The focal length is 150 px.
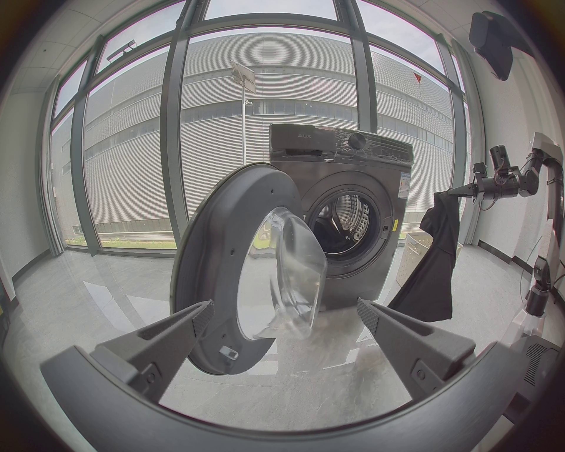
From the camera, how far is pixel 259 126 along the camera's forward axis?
3.246 feet

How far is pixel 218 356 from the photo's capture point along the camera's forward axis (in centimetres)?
16.6

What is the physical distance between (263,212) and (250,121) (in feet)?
3.47

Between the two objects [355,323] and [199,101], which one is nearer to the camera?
[355,323]

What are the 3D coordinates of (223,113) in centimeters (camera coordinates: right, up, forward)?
(-43.6, 83.6, 93.9)

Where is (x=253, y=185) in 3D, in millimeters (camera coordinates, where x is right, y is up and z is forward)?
(-40, 57, 209)

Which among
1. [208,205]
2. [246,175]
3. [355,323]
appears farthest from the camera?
[355,323]

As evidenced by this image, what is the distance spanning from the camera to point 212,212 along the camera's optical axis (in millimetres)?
166

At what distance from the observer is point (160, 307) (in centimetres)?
69.5

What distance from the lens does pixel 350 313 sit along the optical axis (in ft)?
2.32

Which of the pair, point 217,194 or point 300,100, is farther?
point 300,100

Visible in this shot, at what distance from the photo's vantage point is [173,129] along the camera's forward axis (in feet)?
2.83

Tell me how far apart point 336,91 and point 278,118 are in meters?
0.53

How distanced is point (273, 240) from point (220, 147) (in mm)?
1068

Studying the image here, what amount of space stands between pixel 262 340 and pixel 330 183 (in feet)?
1.67

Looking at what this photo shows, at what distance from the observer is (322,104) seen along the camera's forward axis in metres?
0.96

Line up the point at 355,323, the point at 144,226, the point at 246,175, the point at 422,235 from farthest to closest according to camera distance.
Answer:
the point at 144,226 → the point at 422,235 → the point at 355,323 → the point at 246,175

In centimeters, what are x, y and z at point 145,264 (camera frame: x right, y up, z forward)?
(-124.5, -35.2, 108.7)

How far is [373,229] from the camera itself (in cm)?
60.5

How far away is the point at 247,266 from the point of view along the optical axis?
21.7 cm

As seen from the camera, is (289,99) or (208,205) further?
(289,99)

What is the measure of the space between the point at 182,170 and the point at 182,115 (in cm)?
44.8

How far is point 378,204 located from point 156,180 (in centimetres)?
154.7
